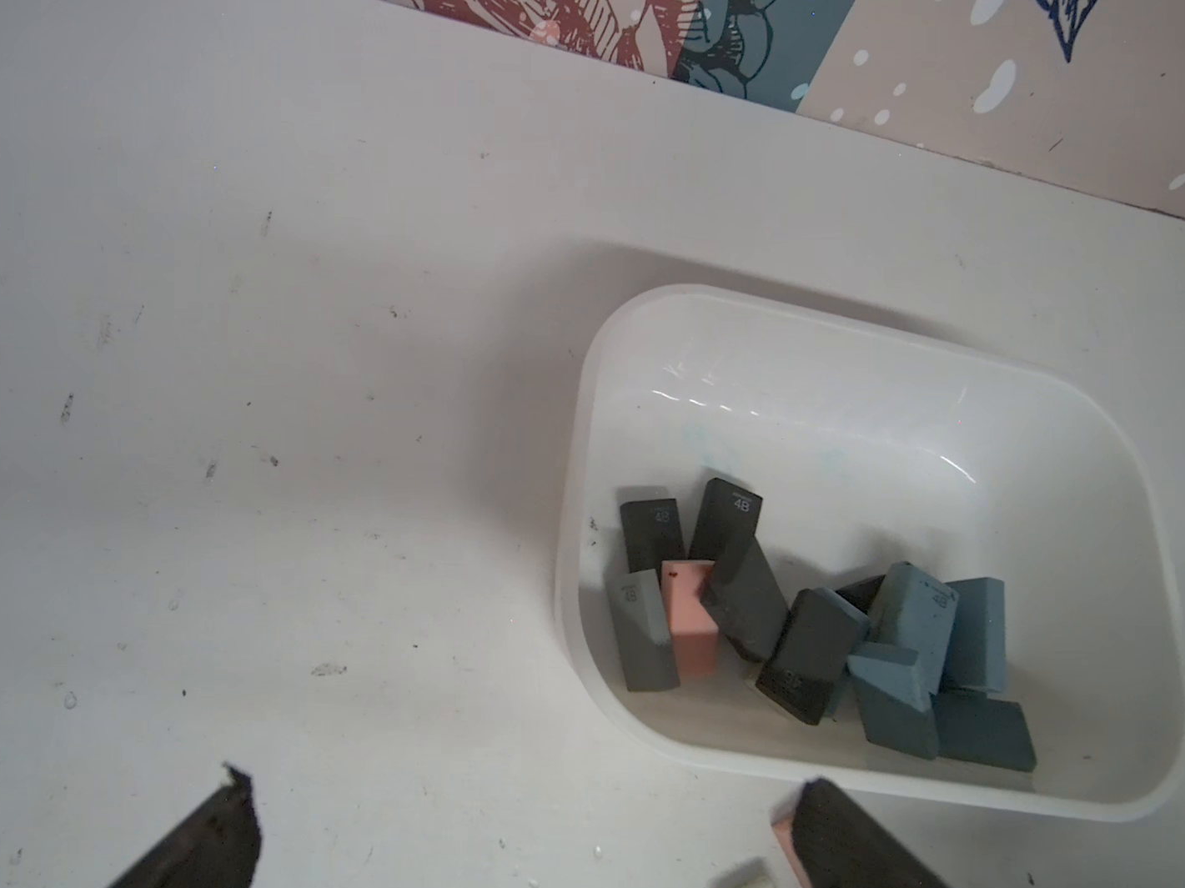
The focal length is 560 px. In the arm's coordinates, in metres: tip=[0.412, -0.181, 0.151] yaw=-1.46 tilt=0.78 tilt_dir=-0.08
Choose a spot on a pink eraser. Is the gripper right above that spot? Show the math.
Pink eraser: pixel (696, 637)
Where the gripper would land: (453, 726)
Offset right in the image ~ 0.097 m
Offset up in the image ~ 0.032 m
Image right, in the arm's axes = (cos(yaw), sin(yaw)) = (cos(-1.46), sin(-1.46)) = (0.111, -0.994)
Image up, in the arm's axes = (-sin(yaw), cos(yaw)) = (0.994, 0.111)
Move = offset right * image right + offset up * image up = 0.097 * (0.111, -0.994) + 0.032 * (0.994, 0.111) = (0.043, -0.093) m
Target = tip + move = (0.412, -0.181) + (0.043, -0.093) = (0.455, -0.274) m
Distance to move = sqrt(0.043**2 + (-0.093)**2) = 0.102 m
Lined up (within 0.02 m)? 0.102 >= 0.02, so no
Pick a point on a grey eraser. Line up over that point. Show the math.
Grey eraser: pixel (974, 661)
Where the gripper would land: (453, 726)
Offset right in the image ~ 0.214 m
Offset up in the image ~ 0.022 m
Image right, in the arm's axes = (cos(yaw), sin(yaw)) = (cos(-1.46), sin(-1.46)) = (0.111, -0.994)
Image up, in the arm's axes = (-sin(yaw), cos(yaw)) = (0.994, 0.111)
Move = offset right * image right + offset up * image up = 0.214 * (0.111, -0.994) + 0.022 * (0.994, 0.111) = (0.046, -0.210) m
Target = tip + move = (0.412, -0.181) + (0.046, -0.210) = (0.458, -0.391) m
Distance to move = sqrt(0.046**2 + (-0.210)**2) = 0.215 m
Lined up before the move (within 0.02 m)? 0.215 >= 0.02, so no
